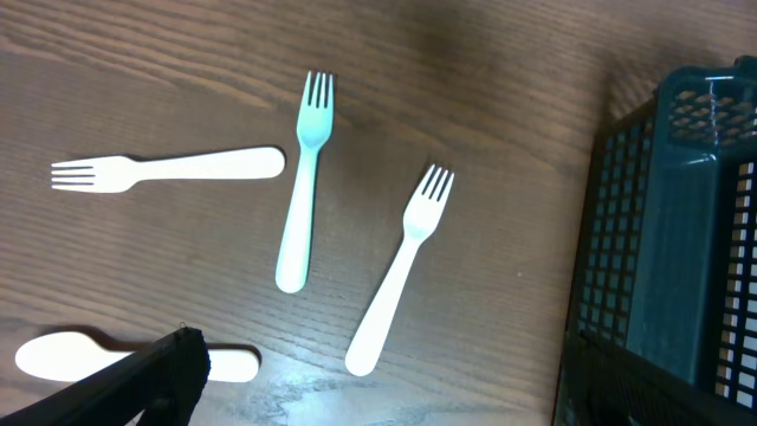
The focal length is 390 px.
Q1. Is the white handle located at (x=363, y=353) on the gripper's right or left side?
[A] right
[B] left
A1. B

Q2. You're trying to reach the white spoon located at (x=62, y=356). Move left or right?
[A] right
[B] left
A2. B

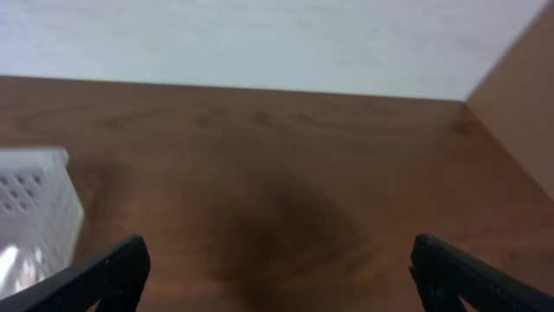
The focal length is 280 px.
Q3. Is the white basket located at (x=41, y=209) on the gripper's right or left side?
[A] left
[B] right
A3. A

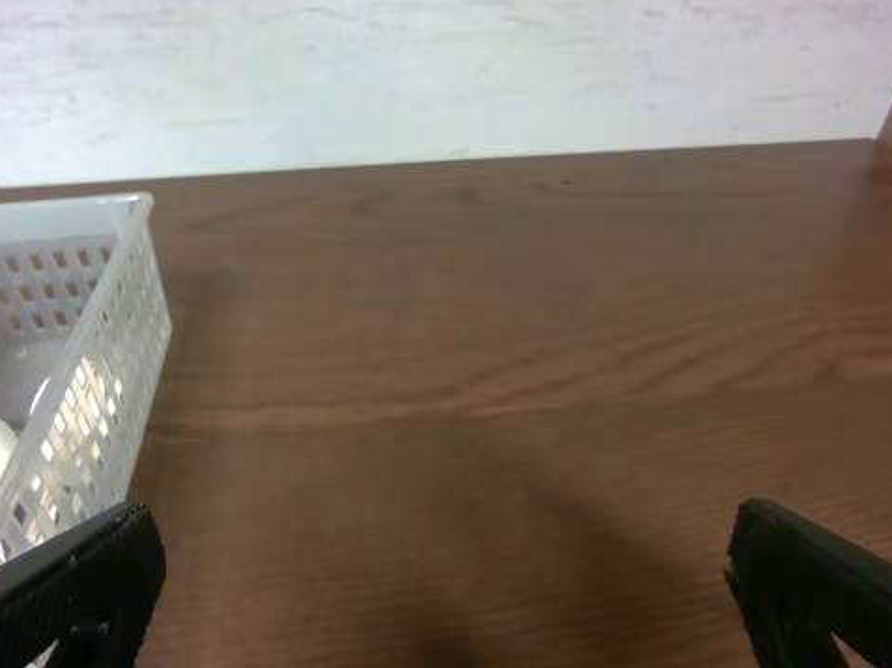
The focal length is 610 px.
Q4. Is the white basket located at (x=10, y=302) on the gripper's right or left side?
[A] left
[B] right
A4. A

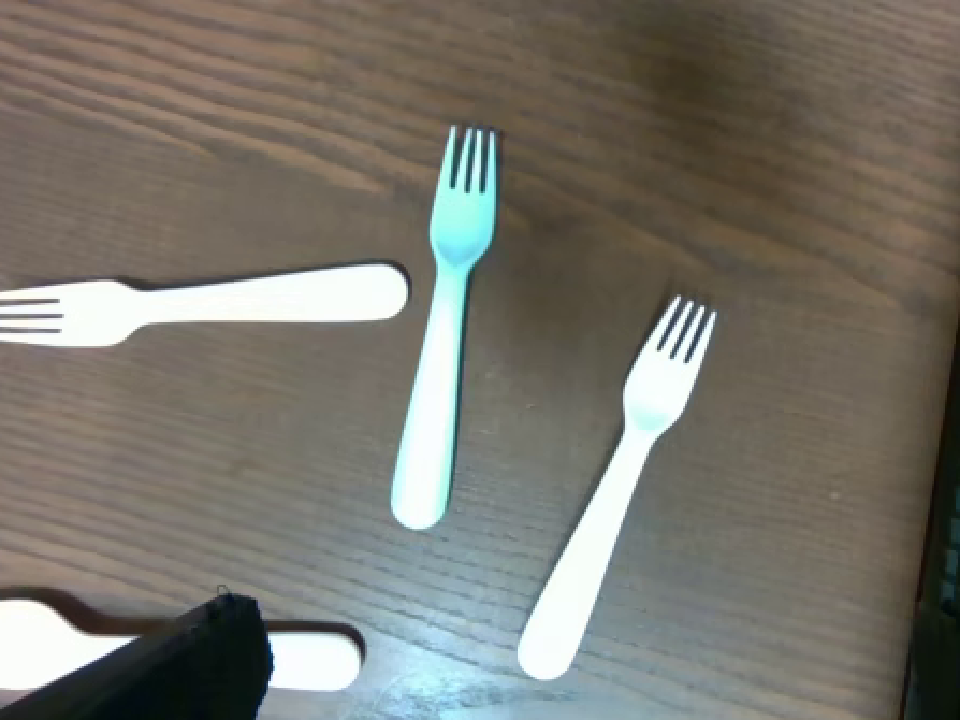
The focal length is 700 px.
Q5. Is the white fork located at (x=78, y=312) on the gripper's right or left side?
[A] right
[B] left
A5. B

